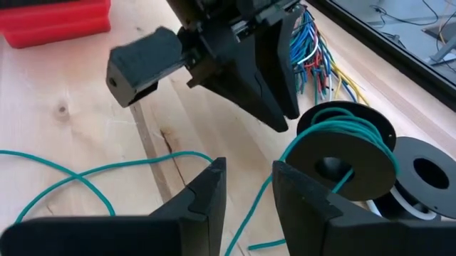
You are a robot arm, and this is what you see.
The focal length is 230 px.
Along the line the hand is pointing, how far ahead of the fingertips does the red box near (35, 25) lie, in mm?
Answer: About 140mm
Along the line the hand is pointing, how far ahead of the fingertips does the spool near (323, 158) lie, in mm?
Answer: About 44mm
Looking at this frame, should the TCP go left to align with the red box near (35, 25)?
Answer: Yes
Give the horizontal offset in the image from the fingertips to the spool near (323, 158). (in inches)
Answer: Right: 2in
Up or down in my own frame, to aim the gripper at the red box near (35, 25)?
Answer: Up
